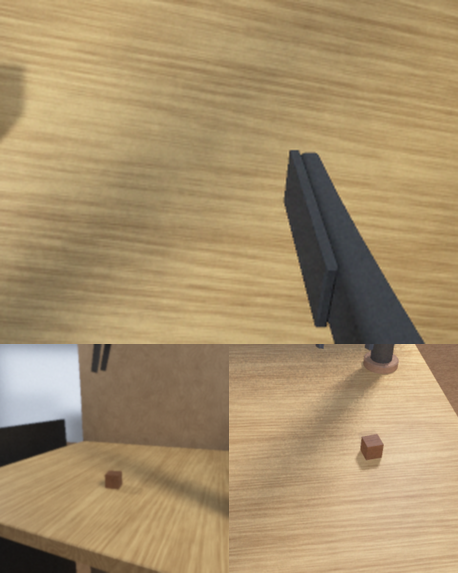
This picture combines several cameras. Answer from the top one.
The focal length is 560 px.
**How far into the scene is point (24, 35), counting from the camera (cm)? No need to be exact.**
37

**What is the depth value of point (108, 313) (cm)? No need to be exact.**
46

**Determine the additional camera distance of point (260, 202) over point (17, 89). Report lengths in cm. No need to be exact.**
7

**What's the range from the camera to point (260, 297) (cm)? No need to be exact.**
48

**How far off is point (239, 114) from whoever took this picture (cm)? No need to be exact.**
42

